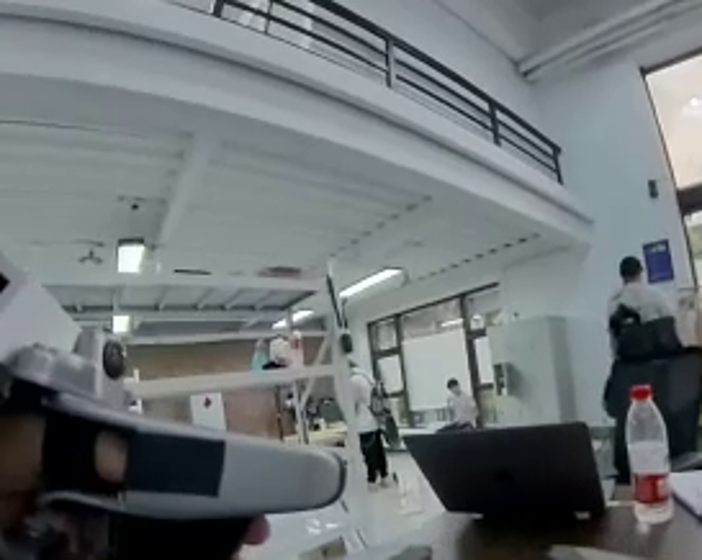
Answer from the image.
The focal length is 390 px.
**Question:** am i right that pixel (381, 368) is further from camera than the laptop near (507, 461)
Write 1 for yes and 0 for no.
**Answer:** 1

